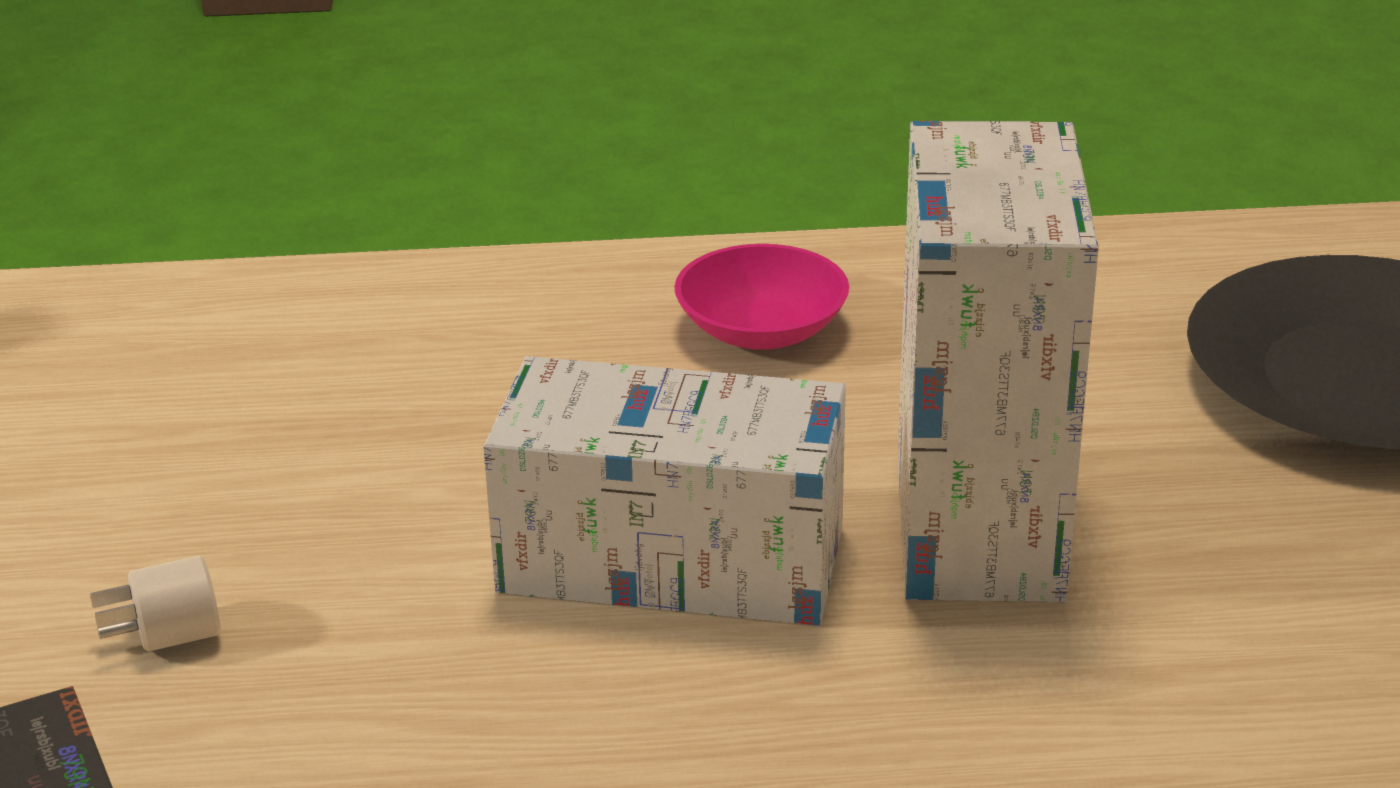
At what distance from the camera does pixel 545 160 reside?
10.005ft

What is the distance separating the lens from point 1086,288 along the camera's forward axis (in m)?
0.816

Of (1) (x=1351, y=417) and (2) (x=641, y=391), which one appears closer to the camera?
(2) (x=641, y=391)

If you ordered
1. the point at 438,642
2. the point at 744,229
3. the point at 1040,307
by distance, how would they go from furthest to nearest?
the point at 744,229 > the point at 438,642 > the point at 1040,307

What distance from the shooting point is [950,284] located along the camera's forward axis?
2.681 feet

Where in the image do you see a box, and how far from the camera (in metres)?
(993, 359), 0.834 metres

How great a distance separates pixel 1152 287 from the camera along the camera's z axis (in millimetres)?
1095

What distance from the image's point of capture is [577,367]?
91.0 centimetres

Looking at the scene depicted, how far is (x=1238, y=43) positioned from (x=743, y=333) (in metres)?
2.470

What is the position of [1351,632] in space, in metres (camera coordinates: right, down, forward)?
(0.249, 0.091, 0.875)

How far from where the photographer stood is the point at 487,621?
0.889 m

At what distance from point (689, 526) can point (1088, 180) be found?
2.194 meters

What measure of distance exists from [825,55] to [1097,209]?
57.6 cm

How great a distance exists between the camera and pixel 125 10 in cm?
349.1

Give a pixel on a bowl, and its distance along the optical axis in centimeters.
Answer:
(761, 294), 108.6 centimeters

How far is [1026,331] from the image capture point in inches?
32.54

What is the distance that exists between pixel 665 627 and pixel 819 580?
0.063 meters

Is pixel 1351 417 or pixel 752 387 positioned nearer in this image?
pixel 752 387

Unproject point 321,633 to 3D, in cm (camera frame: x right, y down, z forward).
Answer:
(-14.6, 9.2, 88.5)
